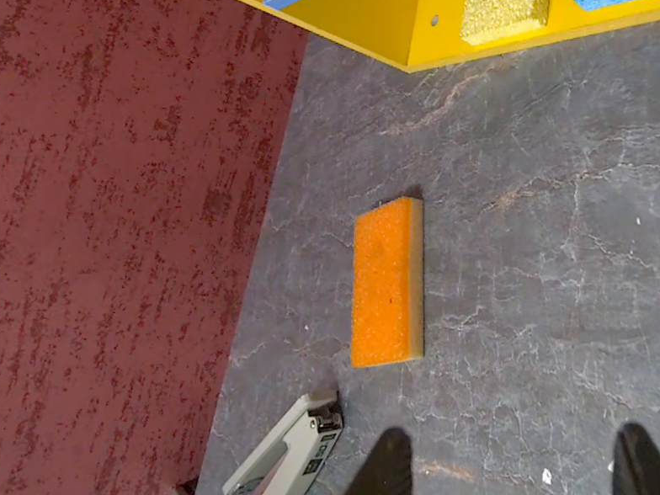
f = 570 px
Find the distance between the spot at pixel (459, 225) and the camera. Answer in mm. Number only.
426
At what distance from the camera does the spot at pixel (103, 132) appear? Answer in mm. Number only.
703
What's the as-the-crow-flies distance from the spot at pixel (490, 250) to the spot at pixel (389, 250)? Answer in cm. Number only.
9.6
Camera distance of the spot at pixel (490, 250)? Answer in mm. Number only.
393
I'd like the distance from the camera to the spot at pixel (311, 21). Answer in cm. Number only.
45.1
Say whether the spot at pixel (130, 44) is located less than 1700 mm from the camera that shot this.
yes
